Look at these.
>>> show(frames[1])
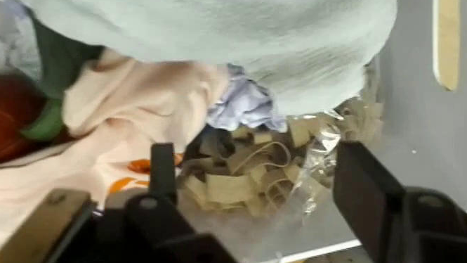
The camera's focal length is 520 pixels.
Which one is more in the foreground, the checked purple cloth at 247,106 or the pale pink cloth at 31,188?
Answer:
pale pink cloth
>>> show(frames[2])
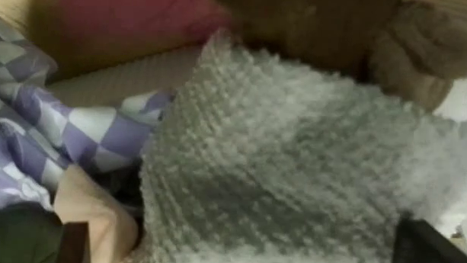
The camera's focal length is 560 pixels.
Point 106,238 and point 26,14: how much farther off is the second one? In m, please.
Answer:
0.164
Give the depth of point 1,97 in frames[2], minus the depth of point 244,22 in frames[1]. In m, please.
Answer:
-0.072
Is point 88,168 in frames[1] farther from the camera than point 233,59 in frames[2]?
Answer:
Yep.
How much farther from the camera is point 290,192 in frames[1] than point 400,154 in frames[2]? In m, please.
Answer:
0.245
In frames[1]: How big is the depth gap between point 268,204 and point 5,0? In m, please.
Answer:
0.135
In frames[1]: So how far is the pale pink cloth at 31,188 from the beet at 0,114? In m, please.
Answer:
0.046
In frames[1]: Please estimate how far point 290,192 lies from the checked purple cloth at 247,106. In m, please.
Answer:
0.076
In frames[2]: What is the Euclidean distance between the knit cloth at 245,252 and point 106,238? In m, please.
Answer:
0.051
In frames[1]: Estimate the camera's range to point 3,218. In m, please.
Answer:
0.285
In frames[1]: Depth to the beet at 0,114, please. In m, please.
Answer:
0.280
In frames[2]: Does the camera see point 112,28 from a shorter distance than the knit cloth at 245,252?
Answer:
Nope.
